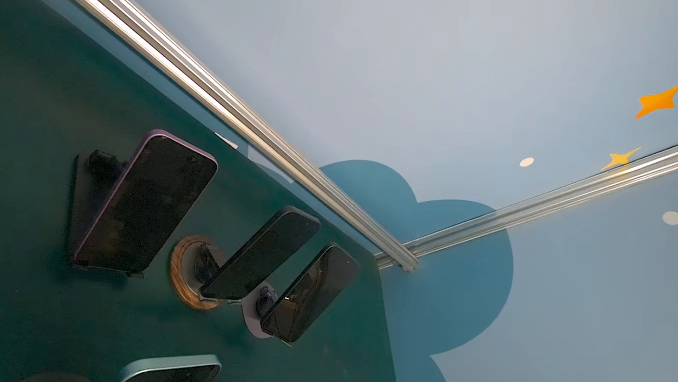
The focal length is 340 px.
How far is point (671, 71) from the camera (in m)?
0.515
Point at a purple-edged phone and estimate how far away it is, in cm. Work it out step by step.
Position in the image: (167, 174)
Edge pixels: (98, 268), (188, 143)
Size in the image = √((188 − 98)² + (268 − 143)²) = 154 px
Actual size ≈ 14.6 cm
Depth = focal length × actual size / size in the image = 340 × 14.6 / 154 = 32.2 cm
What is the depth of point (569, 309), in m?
0.699
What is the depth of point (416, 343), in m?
0.854
